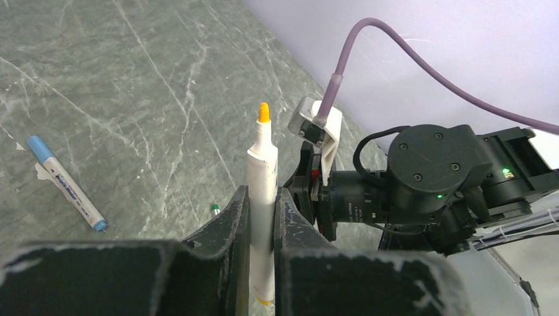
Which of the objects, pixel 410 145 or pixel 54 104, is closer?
pixel 410 145

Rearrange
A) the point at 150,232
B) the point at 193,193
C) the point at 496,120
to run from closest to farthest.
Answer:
1. the point at 150,232
2. the point at 193,193
3. the point at 496,120

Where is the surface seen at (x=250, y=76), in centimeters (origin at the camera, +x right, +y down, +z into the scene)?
(-5.8, -17.3, 58.8)

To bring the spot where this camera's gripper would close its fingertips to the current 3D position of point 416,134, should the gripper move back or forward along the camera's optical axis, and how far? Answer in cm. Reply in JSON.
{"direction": "forward", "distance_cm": 7.5}

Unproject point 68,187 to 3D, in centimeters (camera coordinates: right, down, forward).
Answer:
(-22.0, 2.9, 29.5)

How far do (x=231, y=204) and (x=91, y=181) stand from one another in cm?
28.1

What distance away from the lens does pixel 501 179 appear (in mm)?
251

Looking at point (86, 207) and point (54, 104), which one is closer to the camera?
point (86, 207)

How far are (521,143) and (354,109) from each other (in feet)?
1.786

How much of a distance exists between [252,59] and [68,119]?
38.9 cm

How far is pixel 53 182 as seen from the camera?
294 mm

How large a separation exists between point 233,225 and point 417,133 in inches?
7.36

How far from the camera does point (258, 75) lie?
0.607 metres

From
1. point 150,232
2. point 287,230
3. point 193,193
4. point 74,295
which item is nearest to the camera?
point 74,295

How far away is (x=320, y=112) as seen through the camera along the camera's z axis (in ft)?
0.852

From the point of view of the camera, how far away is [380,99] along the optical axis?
0.744 m

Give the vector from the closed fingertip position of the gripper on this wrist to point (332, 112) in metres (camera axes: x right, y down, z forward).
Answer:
(0.058, -0.063, 0.125)

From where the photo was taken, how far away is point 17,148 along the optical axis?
0.959ft

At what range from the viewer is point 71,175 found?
308 mm

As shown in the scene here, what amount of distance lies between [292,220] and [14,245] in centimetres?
29.5

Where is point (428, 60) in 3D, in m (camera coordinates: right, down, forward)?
(0.346, -0.229, 0.652)

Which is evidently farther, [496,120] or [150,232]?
[496,120]

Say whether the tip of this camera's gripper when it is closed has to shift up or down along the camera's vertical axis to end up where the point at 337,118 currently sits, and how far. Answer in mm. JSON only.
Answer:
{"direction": "up", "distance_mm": 57}

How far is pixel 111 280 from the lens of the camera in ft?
0.104

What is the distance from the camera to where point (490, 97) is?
62.8cm

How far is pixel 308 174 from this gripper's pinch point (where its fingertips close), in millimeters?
141

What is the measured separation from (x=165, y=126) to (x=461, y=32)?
2.046 feet
